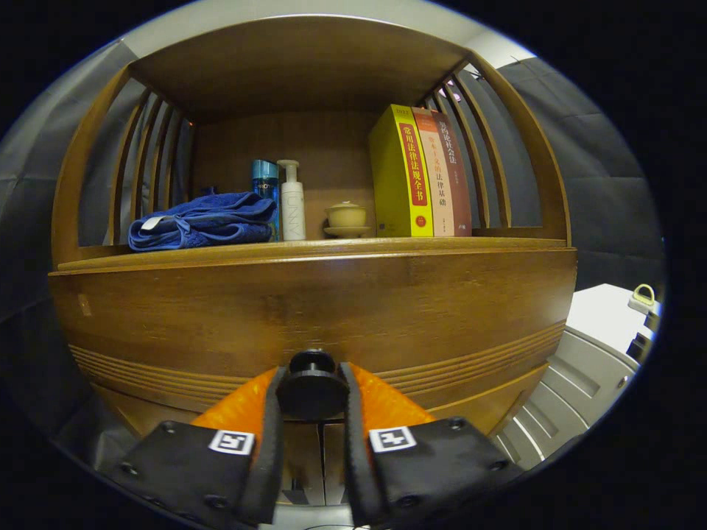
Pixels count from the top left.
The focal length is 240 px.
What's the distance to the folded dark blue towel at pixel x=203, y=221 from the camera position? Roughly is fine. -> About 24 centimeters
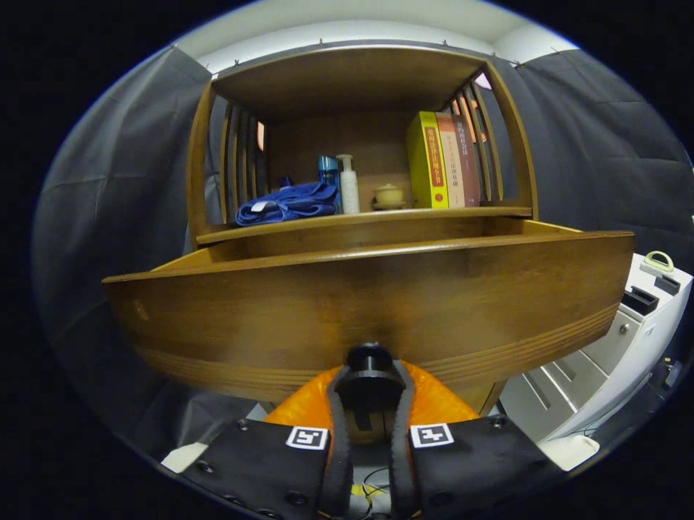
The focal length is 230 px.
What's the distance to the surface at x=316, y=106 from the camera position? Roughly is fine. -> About 55 centimeters
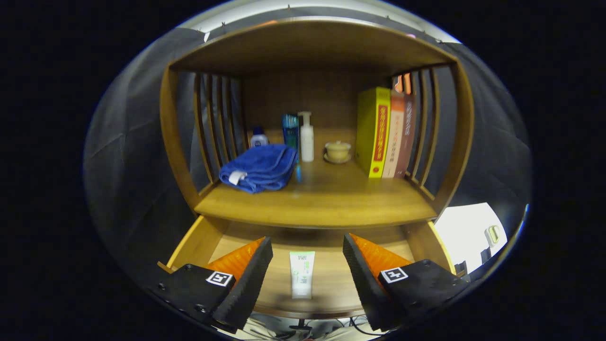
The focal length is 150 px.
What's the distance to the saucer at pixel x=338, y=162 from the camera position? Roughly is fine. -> About 52 centimeters
